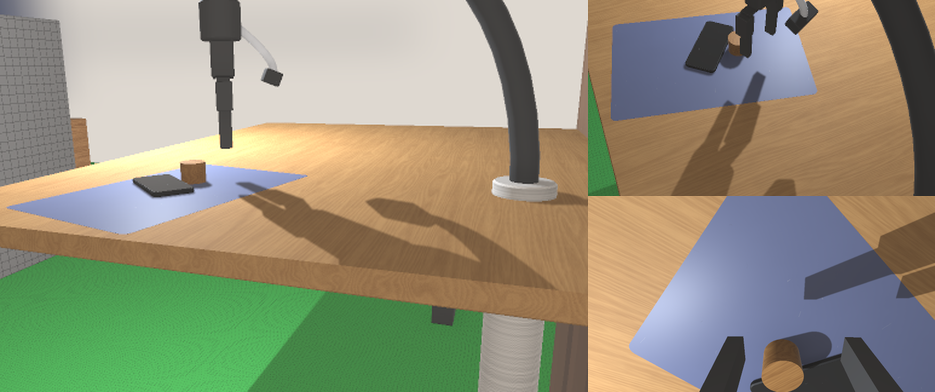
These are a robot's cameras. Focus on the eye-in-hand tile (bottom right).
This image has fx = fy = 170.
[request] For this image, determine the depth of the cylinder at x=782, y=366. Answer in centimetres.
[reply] 15.9 centimetres
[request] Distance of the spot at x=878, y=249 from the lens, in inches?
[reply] 5.8 inches
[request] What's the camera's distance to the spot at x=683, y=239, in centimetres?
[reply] 16.2 centimetres
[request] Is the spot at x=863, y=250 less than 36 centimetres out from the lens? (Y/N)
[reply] Y
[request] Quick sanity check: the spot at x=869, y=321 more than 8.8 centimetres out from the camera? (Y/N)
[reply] Y
